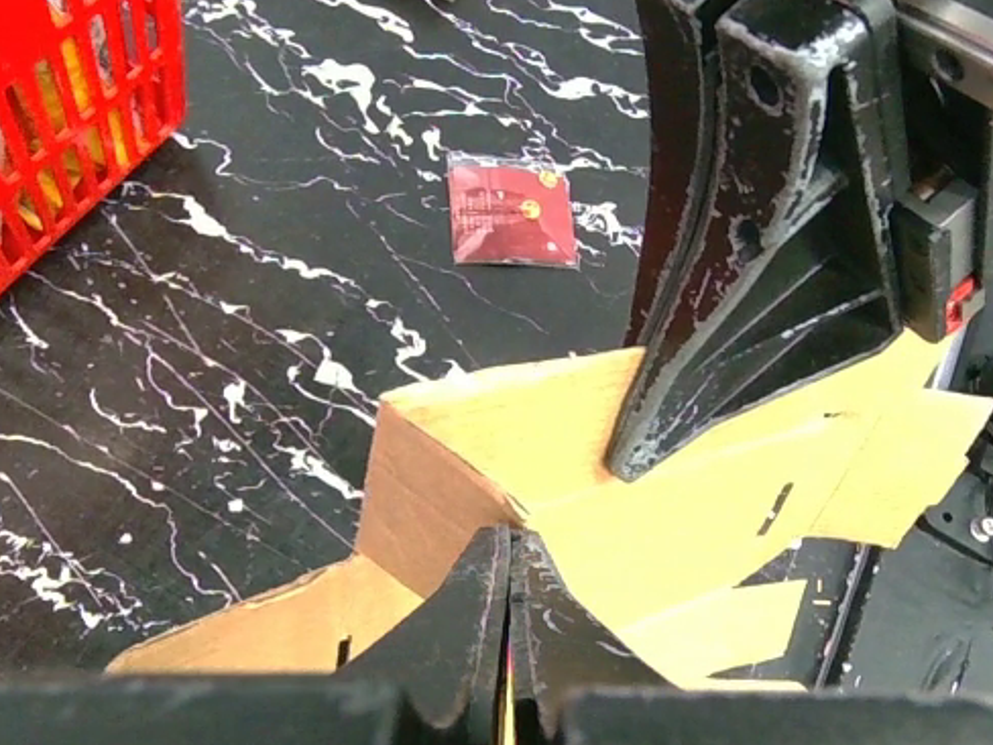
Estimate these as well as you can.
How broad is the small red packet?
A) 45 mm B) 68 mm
B
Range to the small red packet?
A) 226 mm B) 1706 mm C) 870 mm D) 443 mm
D
